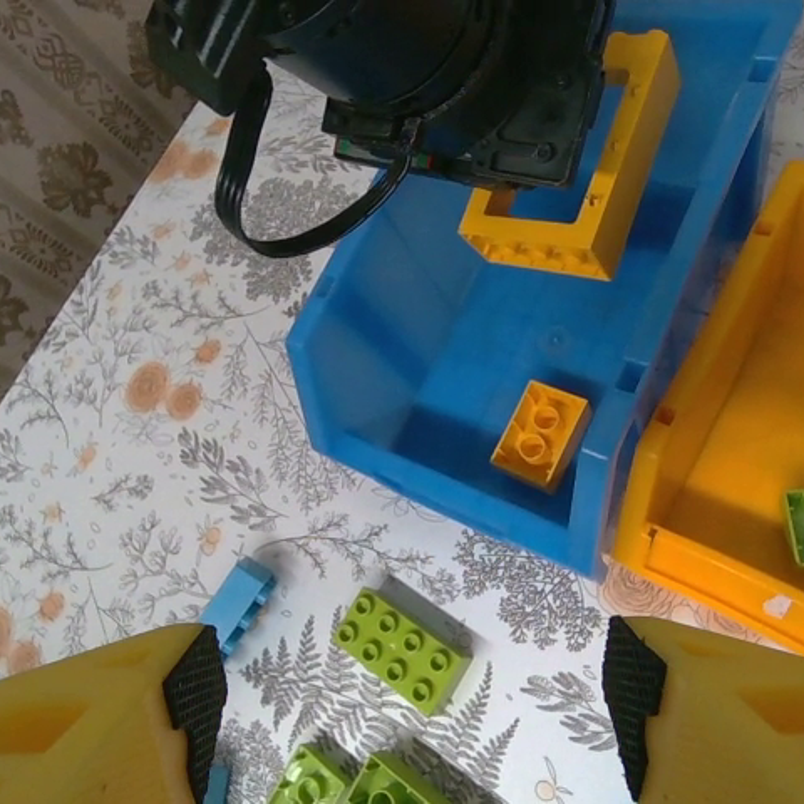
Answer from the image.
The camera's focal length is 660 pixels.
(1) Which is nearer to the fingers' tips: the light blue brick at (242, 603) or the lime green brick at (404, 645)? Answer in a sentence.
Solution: It's the lime green brick that's closer.
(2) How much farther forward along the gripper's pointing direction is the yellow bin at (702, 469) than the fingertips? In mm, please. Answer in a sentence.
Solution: I'd say 196 mm.
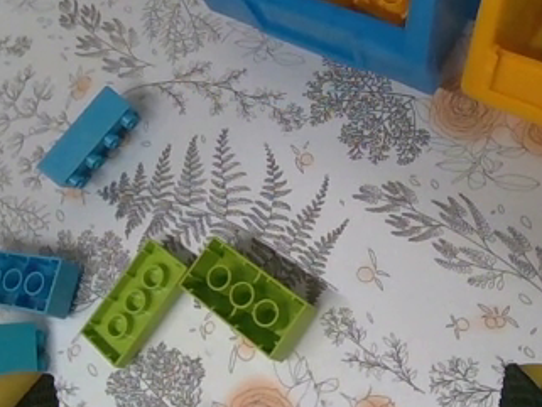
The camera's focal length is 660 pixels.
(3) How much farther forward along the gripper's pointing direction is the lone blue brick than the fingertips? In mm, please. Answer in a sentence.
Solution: I'd say 287 mm.
